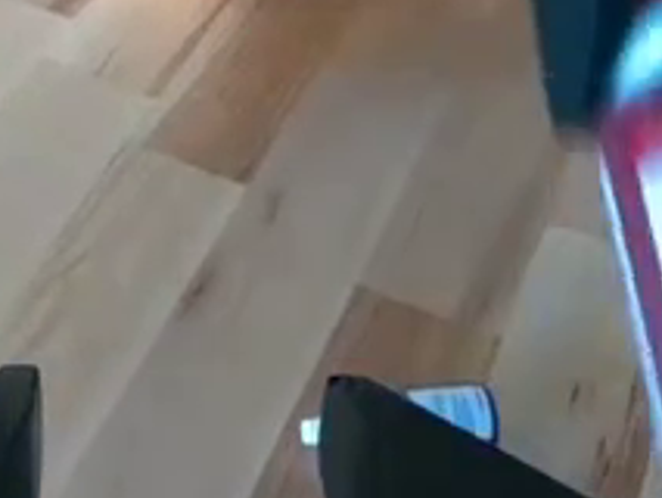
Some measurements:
Q: what depth is point (110, 126) at
Tell me briefly.
A: The camera is 333mm from point (110, 126).
Q: Of point (334, 350) and point (32, 1), which sits deeper in the scene? Tell me briefly.
A: I think point (32, 1).
Q: Could you estimate how far point (94, 157) is from the camera? Tell me briefly.
A: Maybe 323mm.
Q: How far away does point (125, 23) sit from the point where this was shot? Tell me briefly.
A: About 364mm from the camera.
Q: For this image, determine the depth of point (473, 443). Tell me briefly.
A: The depth is 90mm.
